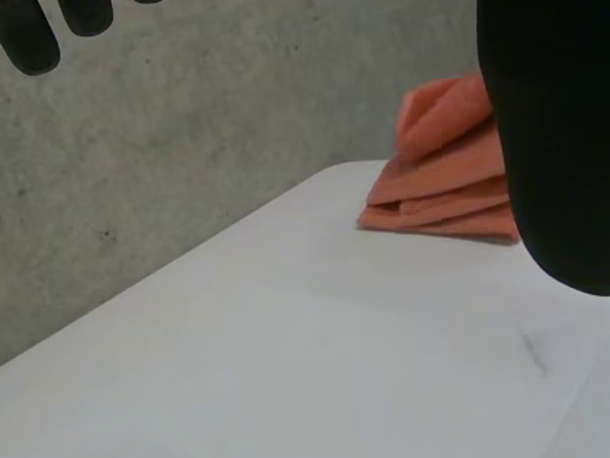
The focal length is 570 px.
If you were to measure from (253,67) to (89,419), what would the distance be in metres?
0.583

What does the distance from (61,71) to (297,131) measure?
40.5 centimetres

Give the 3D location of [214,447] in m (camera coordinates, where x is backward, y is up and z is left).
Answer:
(-0.392, -0.149, 0.062)

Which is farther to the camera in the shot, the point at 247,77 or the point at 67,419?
the point at 247,77

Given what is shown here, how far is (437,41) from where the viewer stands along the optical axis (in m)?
1.250

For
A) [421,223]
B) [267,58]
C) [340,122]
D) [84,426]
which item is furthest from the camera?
[340,122]

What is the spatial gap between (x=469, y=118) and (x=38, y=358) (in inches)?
20.99

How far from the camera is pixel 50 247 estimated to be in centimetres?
65.5

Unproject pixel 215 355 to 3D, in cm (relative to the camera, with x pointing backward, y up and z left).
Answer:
(-50.4, -11.1, 7.9)

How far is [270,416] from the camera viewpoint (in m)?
0.405

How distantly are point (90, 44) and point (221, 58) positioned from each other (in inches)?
8.12

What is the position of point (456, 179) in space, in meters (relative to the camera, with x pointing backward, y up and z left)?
(-0.603, 0.052, -0.156)

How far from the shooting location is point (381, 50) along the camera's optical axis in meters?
1.104

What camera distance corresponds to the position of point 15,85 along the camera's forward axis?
0.615m

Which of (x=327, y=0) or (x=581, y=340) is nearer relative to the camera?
(x=581, y=340)

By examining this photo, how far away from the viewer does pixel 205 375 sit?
475 mm

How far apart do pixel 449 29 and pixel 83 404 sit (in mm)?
1120

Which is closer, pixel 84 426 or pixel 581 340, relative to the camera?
pixel 581 340

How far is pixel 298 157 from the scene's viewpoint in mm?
952

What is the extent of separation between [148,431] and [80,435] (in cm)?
6.5

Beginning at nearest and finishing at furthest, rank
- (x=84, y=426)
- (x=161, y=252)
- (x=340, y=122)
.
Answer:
(x=84, y=426), (x=161, y=252), (x=340, y=122)

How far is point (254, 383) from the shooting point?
44.8cm

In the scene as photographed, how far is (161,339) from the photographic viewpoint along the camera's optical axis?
22.11 inches
